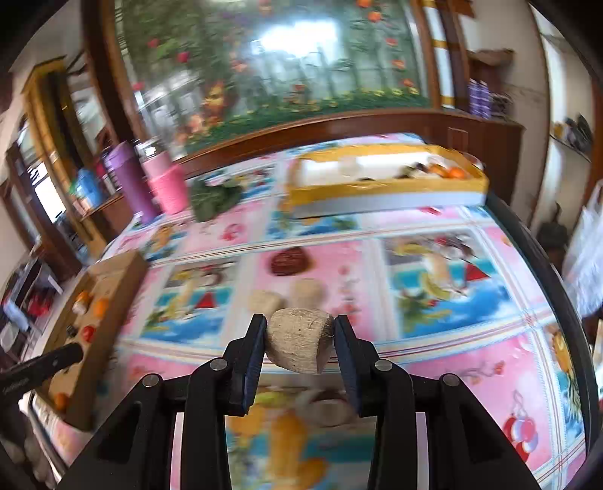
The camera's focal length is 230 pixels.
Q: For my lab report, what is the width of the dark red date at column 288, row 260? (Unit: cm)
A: Best guess: 4.6 cm.
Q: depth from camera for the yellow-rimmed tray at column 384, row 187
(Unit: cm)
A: Estimated at 26.3 cm.
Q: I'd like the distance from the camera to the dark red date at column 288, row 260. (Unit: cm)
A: Looks like 24.5 cm.
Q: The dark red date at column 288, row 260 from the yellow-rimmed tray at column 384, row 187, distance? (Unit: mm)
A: They're about 150 mm apart.
